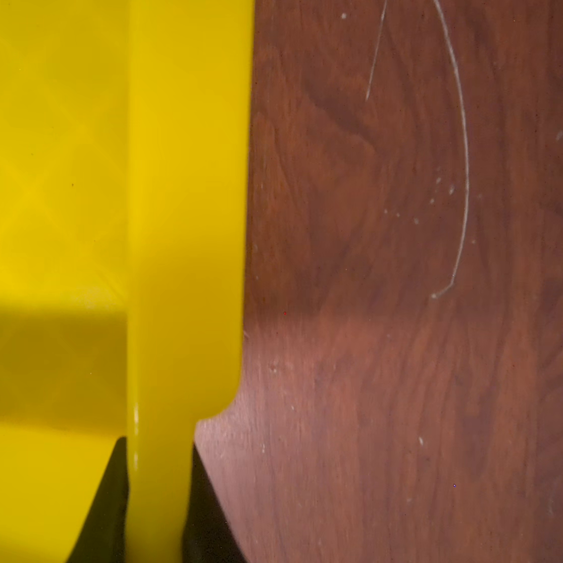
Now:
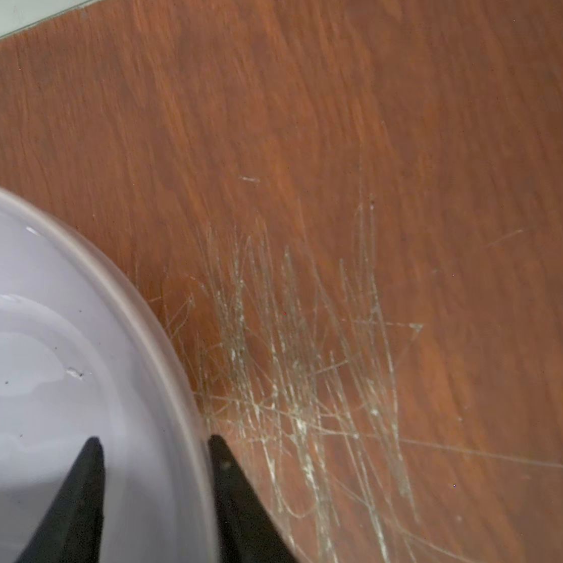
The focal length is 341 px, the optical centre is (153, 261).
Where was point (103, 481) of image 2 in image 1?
on the gripper
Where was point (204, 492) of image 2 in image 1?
moved
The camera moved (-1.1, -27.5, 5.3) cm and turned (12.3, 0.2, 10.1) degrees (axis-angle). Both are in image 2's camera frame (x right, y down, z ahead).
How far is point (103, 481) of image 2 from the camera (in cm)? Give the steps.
Same point in image 1: it moves with the camera, so can't triangulate
Depth by eye ≈ 7.4 cm
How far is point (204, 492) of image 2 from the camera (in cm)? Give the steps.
Same point in image 1: it moved, so can't triangulate
Depth by eye ≈ 6.1 cm
